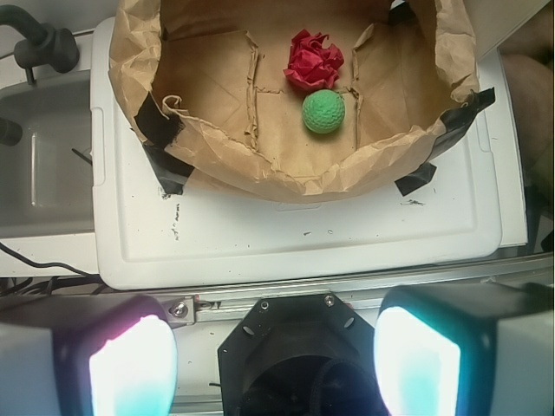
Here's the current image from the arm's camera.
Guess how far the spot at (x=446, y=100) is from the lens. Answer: about 190 millimeters
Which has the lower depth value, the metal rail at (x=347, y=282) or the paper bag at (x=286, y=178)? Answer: the paper bag
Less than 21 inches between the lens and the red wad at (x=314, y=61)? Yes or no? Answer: yes
